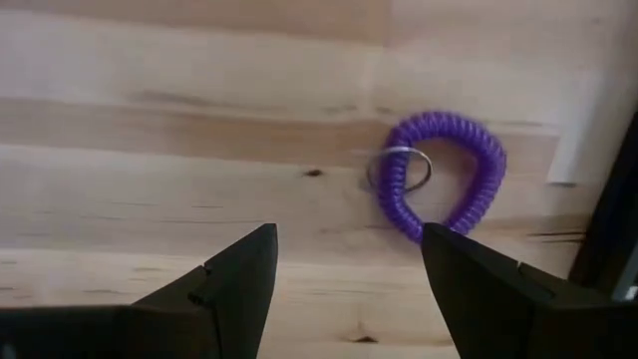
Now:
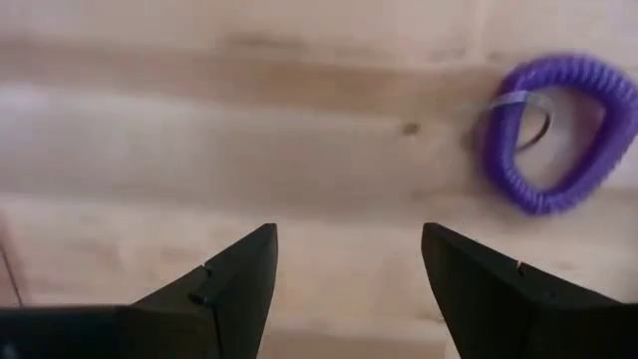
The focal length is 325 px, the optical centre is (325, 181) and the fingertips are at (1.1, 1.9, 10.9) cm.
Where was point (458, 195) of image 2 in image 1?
[361, 231]
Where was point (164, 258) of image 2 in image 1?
[88, 297]
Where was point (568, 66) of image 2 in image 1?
[441, 120]
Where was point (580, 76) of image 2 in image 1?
[451, 129]
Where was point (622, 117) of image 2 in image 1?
[491, 164]
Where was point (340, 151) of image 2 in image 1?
[253, 194]
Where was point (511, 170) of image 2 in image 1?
[404, 208]
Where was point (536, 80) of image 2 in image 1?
[417, 132]
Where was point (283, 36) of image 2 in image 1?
[191, 96]
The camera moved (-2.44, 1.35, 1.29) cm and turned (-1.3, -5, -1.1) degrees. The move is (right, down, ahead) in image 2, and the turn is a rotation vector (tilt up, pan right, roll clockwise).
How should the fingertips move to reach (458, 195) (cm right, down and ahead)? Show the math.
Same point in image 1: (361, 231)
Lens distortion: small
With the camera's turn undone = (361, 231) rotated by (1.3, 5, 1.1) degrees = (389, 225)
Parallax in x = 389 - 458 = -69 px
Pixels from centre = 389 - 325 = 64 px
Depth = (focal length × move right - pixels from centre × move ahead) / parallax = (325 × (-2.44) - 64 × 1.29) / (-69) = (-793 - 82.56) / (-69) = -875.56 / (-69) = 12.7 cm
Right of the camera = (x - centre x) × depth / focal length = (458 - 325) × 12.7 / 325 = 5.2 cm
Down from the camera = (y - centre y) × depth / focal length = (195 - 181) × 12.7 / 325 = 0.5 cm
Offset = (right, down, depth) - fingertips = (5.2, 0.5, 12.7) - (1.1, 1.9, 10.9) = (4.1, -1.4, 1.8) cm
Between the fingers? no
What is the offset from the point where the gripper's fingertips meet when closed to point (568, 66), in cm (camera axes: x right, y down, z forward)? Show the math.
Same point in image 1: (441, 120)
Lens distortion: small
With the camera's turn undone = (441, 120) rotated by (1.3, 5, 1.1) degrees = (476, 113)
Parallax in x = 476 - 568 = -92 px
Pixels from centre = 476 - 325 = 151 px
Depth = (focal length × move right - pixels from centre × move ahead) / parallax = (325 × (-2.44) - 151 × 1.29) / (-92) = (-793 - 194.79) / (-92) = -987.79 / (-92) = 10.7 cm
Right of the camera = (x - centre x) × depth / focal length = (568 - 325) × 10.7 / 325 = 8.0 cm
Down from the camera = (y - centre y) × depth / focal length = (66 - 181) × 10.7 / 325 = -3.8 cm
Offset = (right, down, depth) - fingertips = (8.0, -3.8, 10.7) - (1.1, 1.9, 10.9) = (6.9, -5.7, -0.2) cm
Between the fingers? no
